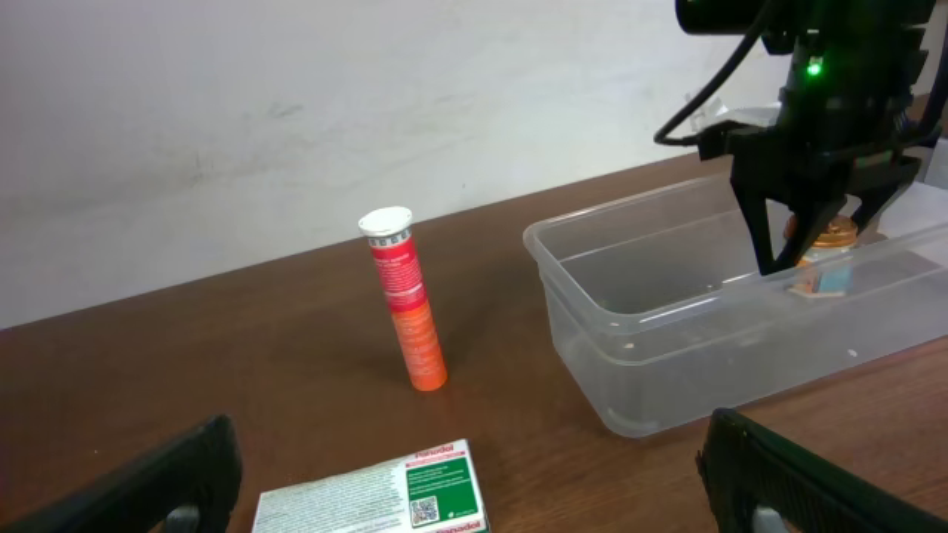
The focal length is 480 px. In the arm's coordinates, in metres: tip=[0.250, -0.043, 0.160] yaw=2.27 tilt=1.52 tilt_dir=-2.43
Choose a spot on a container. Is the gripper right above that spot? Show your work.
Container: at (686, 335)
Going straight down, the gripper lands: below the picture
Error right in the picture ~ 0.095 m
Error up in the picture ~ 0.130 m
Picture right, in the arm's axes = (cos(yaw), sin(yaw)) = (cos(2.27), sin(2.27)) = (-0.644, 0.765)
Picture up, in the arm's axes = (-sin(yaw), cos(yaw)) = (-0.765, -0.644)
Move = error right * picture right + error up * picture up = 0.095 * (-0.644, 0.765) + 0.130 * (-0.765, -0.644) = (-0.161, -0.011) m
Target = tip + move = (0.250, -0.043) + (-0.161, -0.011) = (0.089, -0.054) m
Distance to move = sqrt((-0.161)**2 + (-0.011)**2) = 0.161 m
Lined up (within 0.02 m)? 0.161 >= 0.02, so no
